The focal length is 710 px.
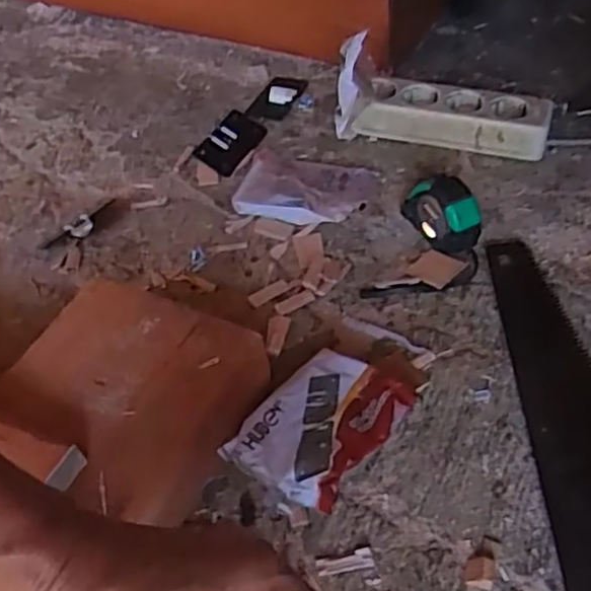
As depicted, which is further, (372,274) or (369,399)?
(372,274)

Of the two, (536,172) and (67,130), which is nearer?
(536,172)

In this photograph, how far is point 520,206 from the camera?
0.670 m

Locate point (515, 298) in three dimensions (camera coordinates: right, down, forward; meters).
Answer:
(0.185, 0.003, 0.596)

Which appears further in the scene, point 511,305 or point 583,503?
point 511,305

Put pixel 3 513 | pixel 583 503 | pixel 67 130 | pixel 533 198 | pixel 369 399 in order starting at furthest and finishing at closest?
pixel 67 130
pixel 533 198
pixel 369 399
pixel 583 503
pixel 3 513

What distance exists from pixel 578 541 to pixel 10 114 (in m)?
0.743

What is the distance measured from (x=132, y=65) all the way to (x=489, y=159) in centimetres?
46.3

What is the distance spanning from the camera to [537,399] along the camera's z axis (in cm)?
51.9

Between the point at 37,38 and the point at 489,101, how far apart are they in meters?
0.633

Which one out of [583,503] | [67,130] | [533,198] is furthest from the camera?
[67,130]

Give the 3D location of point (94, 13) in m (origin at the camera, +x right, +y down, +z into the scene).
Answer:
(-0.283, -0.398, 0.995)

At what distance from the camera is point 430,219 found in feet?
2.085

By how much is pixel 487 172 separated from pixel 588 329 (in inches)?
8.14

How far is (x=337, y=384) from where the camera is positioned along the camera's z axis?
0.533 metres

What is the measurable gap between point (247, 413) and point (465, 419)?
0.160 m

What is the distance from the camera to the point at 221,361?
1.636 feet

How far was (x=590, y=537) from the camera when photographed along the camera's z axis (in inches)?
17.87

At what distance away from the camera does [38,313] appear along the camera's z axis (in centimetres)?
64.6

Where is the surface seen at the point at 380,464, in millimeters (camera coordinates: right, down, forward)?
(61, 120, 506)

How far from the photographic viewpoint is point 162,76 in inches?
34.00

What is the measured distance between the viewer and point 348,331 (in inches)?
23.28

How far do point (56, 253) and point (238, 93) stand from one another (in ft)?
0.958
